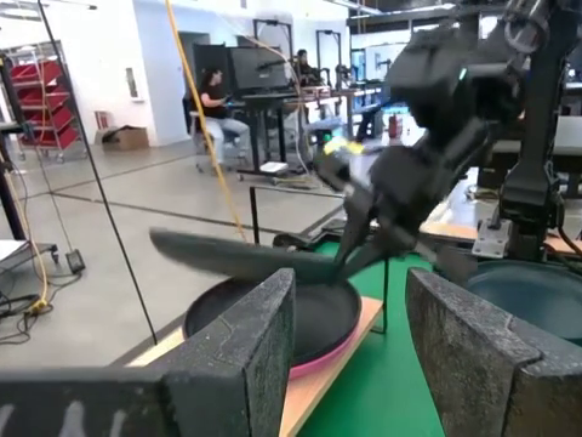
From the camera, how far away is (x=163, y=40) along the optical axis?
6.102 metres

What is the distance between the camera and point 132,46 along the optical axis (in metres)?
5.968

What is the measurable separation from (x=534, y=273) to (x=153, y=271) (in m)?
2.471

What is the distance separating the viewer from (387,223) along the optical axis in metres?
0.348

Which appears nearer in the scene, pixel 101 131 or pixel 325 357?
pixel 325 357

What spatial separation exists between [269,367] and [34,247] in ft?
10.766

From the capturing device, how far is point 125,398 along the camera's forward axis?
0.036 m

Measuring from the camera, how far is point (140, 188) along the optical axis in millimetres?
4551

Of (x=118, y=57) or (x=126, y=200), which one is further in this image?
(x=118, y=57)

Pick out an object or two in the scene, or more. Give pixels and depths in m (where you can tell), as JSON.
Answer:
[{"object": "grey-teal plate", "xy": [543, 298], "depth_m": 0.530}, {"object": "shelf", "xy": [338, 373]}, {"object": "black plate", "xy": [327, 318], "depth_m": 0.436}, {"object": "dark plate", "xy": [247, 254]}]

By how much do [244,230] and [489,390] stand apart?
124.94 inches

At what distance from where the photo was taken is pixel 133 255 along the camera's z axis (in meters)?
2.922

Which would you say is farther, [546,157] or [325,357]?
[546,157]

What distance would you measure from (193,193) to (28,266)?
1718mm

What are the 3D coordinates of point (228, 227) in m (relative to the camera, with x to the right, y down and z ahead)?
(-0.510, 0.076, 3.291)

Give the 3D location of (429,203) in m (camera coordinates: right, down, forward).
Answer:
(0.119, -0.013, 0.328)

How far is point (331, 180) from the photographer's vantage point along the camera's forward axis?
385 mm

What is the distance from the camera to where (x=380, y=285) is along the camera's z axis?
61.9 centimetres
